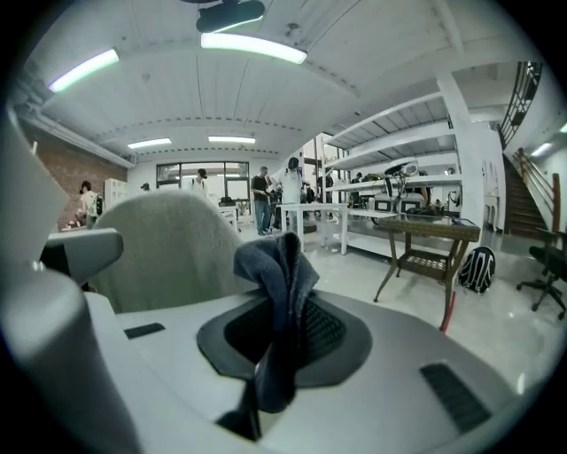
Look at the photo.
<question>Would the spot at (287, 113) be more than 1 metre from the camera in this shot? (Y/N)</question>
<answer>Y.</answer>
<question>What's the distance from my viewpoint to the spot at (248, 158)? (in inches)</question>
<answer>Roughly 185.1 inches.</answer>
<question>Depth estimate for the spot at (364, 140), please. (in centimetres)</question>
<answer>Roughly 194.3 centimetres.</answer>
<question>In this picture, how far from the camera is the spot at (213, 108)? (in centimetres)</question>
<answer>Roughly 215.4 centimetres.</answer>
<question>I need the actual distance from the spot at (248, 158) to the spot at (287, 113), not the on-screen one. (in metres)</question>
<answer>Roughly 2.522 metres.</answer>
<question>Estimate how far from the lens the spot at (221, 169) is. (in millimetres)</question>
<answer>Roughly 4426 millimetres.</answer>
